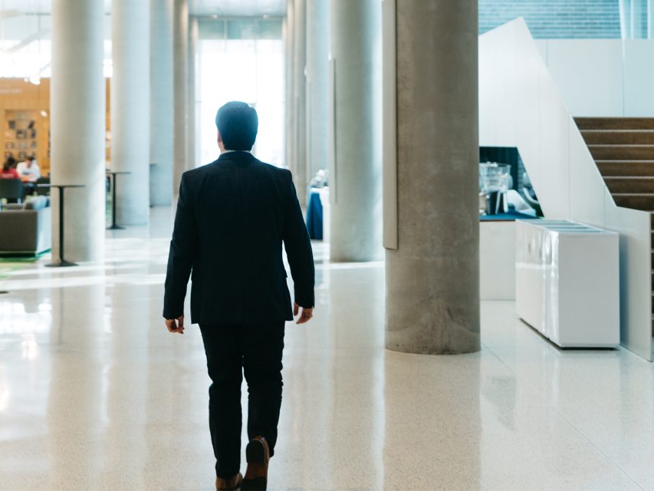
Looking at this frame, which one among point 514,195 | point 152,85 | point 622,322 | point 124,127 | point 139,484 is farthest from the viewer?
point 152,85

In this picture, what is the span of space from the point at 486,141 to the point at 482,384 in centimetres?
634

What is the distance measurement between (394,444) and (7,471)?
173cm

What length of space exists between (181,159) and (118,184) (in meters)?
16.6

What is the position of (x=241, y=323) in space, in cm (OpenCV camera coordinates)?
(-32, 29, 343)

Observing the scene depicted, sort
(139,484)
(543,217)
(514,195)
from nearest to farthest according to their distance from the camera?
(139,484) → (543,217) → (514,195)

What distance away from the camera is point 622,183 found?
29.9 feet

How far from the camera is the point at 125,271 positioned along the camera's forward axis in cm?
1196

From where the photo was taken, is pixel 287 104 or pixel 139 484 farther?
pixel 287 104

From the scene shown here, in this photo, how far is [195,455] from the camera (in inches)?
163

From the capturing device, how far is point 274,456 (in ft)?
13.6

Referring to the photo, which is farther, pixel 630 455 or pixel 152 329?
pixel 152 329

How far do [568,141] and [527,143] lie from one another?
1555 mm

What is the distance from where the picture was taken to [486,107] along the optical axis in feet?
38.3

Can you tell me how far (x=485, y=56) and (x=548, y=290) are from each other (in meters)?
5.42

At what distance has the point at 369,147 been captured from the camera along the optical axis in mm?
12877

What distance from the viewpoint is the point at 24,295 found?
9.65 meters

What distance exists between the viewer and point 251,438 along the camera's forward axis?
3516 millimetres

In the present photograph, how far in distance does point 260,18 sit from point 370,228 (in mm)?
34120

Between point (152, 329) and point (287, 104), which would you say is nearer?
point (152, 329)

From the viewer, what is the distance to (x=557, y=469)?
3.96 meters

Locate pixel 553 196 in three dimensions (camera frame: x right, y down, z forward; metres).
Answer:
(2.19, -0.48, 9.00)

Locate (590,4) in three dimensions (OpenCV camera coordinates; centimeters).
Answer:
(550, -503, 1942)
